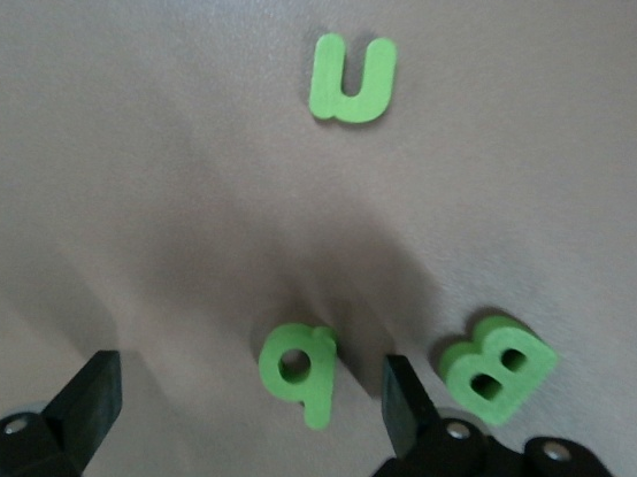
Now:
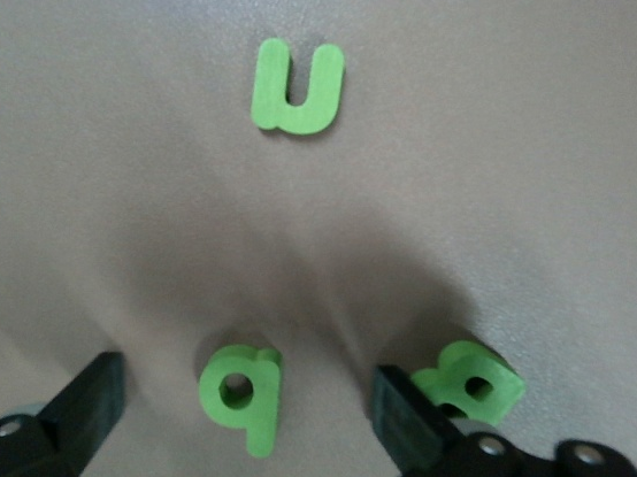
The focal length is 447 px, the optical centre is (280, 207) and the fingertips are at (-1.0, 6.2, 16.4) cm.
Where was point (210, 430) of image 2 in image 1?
[268, 405]
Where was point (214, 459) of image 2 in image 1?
[271, 432]
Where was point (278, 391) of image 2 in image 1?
[334, 365]
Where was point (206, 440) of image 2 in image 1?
[263, 415]
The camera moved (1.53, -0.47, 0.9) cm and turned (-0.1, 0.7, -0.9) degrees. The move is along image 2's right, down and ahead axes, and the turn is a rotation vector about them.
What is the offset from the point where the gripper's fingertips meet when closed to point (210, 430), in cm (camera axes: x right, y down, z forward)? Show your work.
In image 1: (268, 405)
Lens distortion: small
Corrected for the turn = (268, 405) rotated by (0.1, -0.7, 0.9) degrees = (259, 404)
Shift in x = 259 - 210 = 49 px
Pixels from centre = 259 - 280 = -21 px
Depth = (focal length * move right - pixels from centre * move ahead) / shift = (447 * 1.53 - (-21) * 0.9) / 49 = (683.91 - (-18.9)) / 49 = 702.81 / 49 = 14.3 cm
Right of the camera = (x - centre x) * depth / focal length = (210 - 280) * 14.3 / 447 = -2.2 cm
Down from the camera = (y - centre y) * depth / focal length = (430 - 207) * 14.3 / 447 = 7.1 cm
From the fingertips = (right, down, depth) - fingertips = (-2.2, 7.1, 14.3) - (-1.0, 6.2, 16.4) = (-1.2, 0.9, -2.1) cm
Would the fingertips close on that exact spot? yes
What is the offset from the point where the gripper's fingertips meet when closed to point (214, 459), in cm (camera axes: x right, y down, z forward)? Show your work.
In image 1: (271, 432)
Lens distortion: small
Corrected for the turn = (271, 432) rotated by (0.1, -0.7, 0.9) degrees = (262, 431)
Shift in x = 262 - 214 = 48 px
Pixels from centre = 262 - 280 = -18 px
Depth = (focal length * move right - pixels from centre * move ahead) / shift = (447 * 1.53 - (-18) * 0.9) / 48 = (683.91 - (-16.2)) / 48 = 700.11 / 48 = 14.6 cm
Right of the camera = (x - centre x) * depth / focal length = (214 - 280) * 14.6 / 447 = -2.2 cm
Down from the camera = (y - centre y) * depth / focal length = (459 - 207) * 14.6 / 447 = 8.2 cm
From the fingertips = (right, down, depth) - fingertips = (-2.2, 8.2, 14.6) - (-1.0, 6.2, 16.4) = (-1.2, 2.0, -1.8) cm
Would the fingertips close on that exact spot? no
